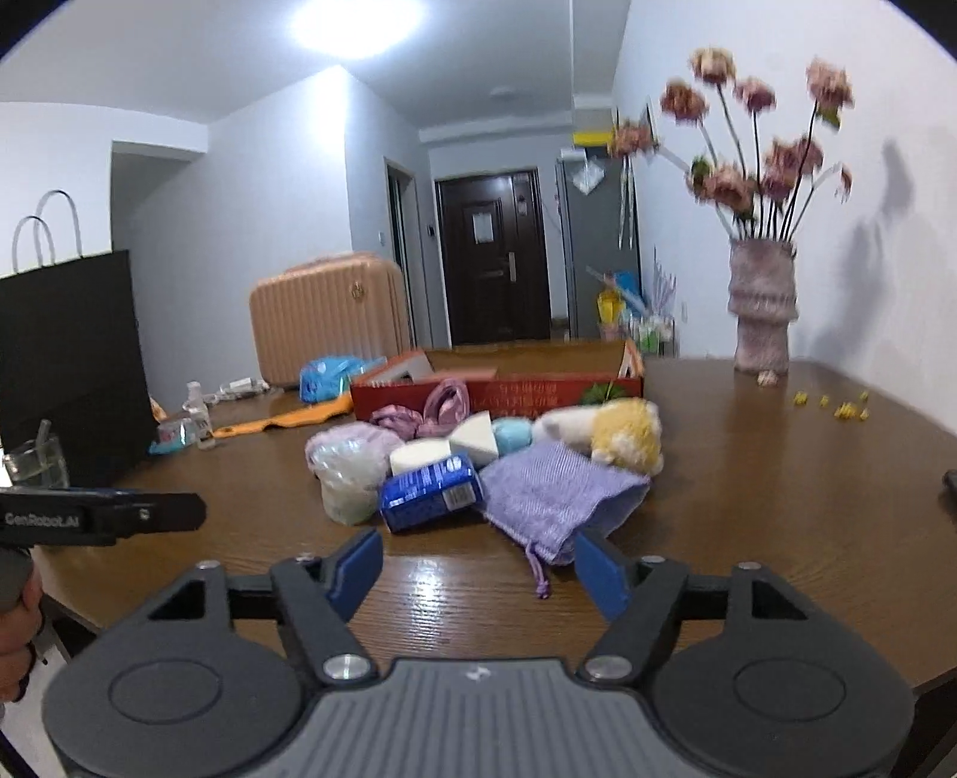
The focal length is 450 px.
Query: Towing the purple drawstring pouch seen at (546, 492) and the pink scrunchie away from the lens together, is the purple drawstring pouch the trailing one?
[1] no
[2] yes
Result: 2
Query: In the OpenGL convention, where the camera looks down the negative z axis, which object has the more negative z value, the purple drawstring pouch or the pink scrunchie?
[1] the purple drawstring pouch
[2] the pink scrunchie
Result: 2
